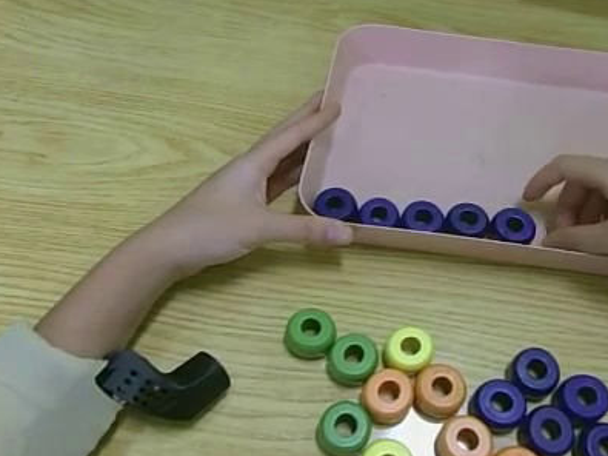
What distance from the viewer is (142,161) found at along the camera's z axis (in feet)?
1.680

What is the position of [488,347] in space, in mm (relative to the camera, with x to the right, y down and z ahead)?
(110, 78, 441)

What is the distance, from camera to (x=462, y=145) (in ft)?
1.659

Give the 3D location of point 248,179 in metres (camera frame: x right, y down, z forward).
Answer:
(-0.032, -0.032, 0.429)

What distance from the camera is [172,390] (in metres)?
0.402

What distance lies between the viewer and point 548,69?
1.669 feet

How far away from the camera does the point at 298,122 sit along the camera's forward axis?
1.509 feet

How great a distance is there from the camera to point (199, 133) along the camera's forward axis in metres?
0.526

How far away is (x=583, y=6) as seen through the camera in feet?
1.915

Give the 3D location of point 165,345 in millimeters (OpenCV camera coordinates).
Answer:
(-77, 72, 450)

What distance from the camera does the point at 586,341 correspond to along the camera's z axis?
0.441 m

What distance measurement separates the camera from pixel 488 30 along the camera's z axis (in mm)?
565
